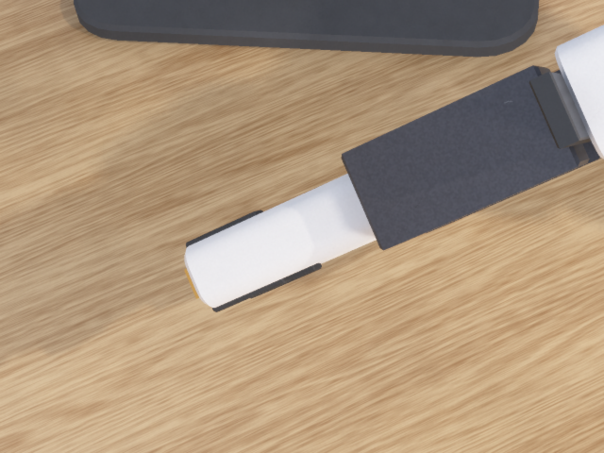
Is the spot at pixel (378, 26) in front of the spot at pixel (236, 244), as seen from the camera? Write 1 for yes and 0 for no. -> 0
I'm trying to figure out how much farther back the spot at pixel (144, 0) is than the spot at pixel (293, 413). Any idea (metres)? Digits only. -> 0.130
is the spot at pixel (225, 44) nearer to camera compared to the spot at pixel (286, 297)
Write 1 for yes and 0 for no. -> 0
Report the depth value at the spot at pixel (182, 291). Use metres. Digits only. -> 0.546
